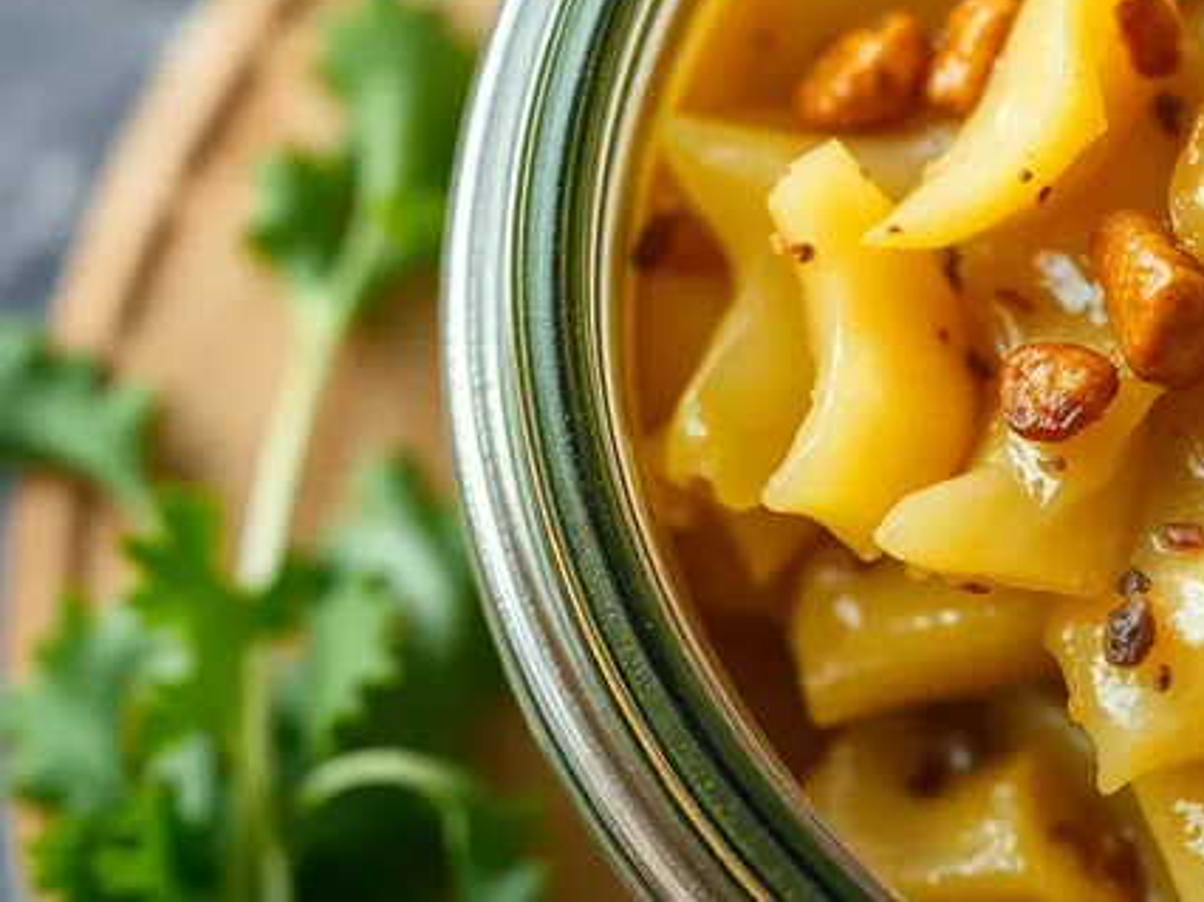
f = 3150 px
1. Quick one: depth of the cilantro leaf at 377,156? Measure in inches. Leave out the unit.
9.1
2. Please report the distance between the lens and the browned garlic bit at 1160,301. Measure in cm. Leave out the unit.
15.7
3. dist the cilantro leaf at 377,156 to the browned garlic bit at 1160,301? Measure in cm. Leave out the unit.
9.2
